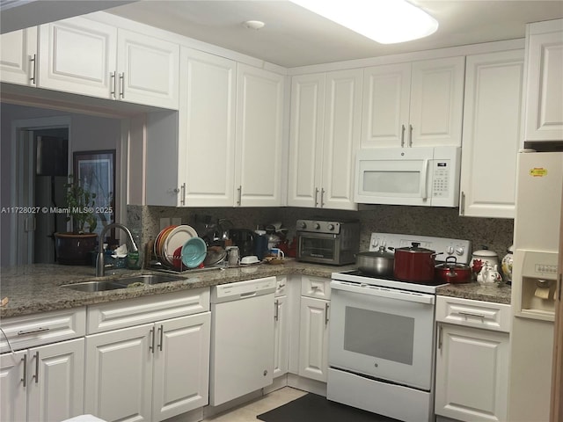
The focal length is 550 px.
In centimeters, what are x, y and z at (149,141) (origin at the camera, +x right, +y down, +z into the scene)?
(-86, -45, 363)

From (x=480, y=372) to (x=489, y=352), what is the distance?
5.2 inches

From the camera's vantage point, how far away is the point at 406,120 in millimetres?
3740

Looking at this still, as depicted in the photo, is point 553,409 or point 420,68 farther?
point 420,68

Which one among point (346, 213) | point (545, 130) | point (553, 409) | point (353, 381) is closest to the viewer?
point (553, 409)

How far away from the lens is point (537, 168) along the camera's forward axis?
280 centimetres

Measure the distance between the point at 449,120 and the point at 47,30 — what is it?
2.40 m

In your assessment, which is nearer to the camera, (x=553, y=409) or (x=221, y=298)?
(x=553, y=409)

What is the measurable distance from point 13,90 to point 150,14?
82cm

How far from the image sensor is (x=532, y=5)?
2.76 meters

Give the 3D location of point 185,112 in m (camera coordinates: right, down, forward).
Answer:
(-0.61, -0.63, 3.51)

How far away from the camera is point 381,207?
4.19 metres

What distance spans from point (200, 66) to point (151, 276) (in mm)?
1379

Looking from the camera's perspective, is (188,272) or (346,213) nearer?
(188,272)

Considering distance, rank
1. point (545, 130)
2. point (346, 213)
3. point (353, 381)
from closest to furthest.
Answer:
1. point (545, 130)
2. point (353, 381)
3. point (346, 213)

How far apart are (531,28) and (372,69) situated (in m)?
1.13

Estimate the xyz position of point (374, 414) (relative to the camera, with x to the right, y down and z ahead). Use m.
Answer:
(0.59, 1.30, 3.55)

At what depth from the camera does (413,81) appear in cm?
371

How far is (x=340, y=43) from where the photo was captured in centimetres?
354

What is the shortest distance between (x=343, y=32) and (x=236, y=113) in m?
0.98

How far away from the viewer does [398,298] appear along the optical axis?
3359 mm

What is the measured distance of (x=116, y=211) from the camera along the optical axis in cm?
374

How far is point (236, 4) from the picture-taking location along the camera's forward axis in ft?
9.34
